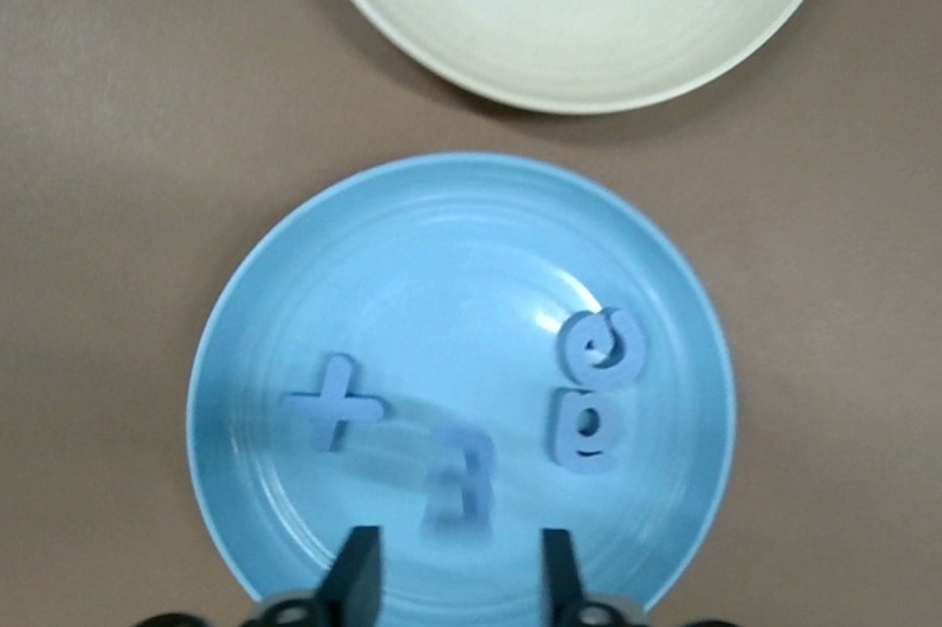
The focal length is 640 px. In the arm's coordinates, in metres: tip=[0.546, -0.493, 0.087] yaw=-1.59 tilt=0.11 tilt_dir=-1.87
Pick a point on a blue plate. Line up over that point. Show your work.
Blue plate: pixel (390, 378)
Spot straight below the gripper: (449, 476)
Error right in the image ≈ -0.021 m
Error up in the image ≈ 0.039 m
Image right, in the arm's axes = (cos(yaw), sin(yaw)) = (cos(-1.59), sin(-1.59)) = (-0.019, -1.000)
Image up, in the arm's axes = (-sin(yaw), cos(yaw)) = (1.000, -0.019)
Move = error right * image right + error up * image up = -0.021 * (-0.019, -1.000) + 0.039 * (1.000, -0.019) = (0.039, 0.020) m
New position = tip + move = (0.546, -0.493) + (0.039, 0.020) = (0.585, -0.473) m
Length of the move = sqrt(0.039^2 + 0.020^2) = 0.044 m
Lined up before the move (within 0.02 m)? 0.044 >= 0.02, so no
